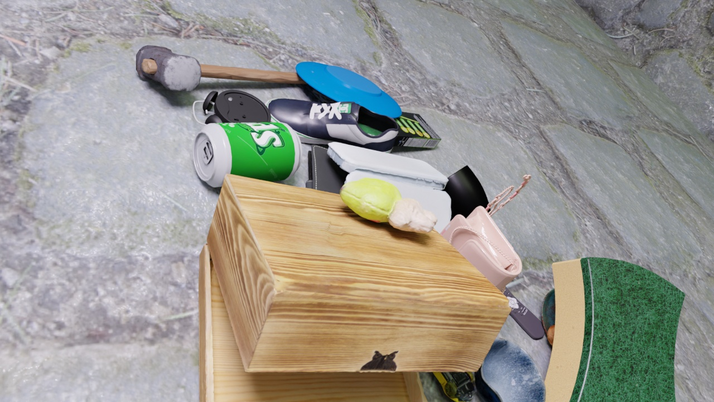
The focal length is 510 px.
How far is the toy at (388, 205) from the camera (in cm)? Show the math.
Opposite edges: (340, 188), (437, 220)
Real span ≈ 11.9 cm
Span in pixels = √((437 - 340)² + (220 - 188)²) = 102 px
Depth = focal length · real span / span in pixels = 510 · 11.9 / 102 = 59.5 cm
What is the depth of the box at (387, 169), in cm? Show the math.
Opposite edges: (328, 144), (451, 211)
Real span ≈ 22.5 cm
Span in pixels = √((451 - 328)² + (211 - 144)²) = 140 px
Depth = focal length · real span / span in pixels = 510 · 22.5 / 140 = 82.0 cm
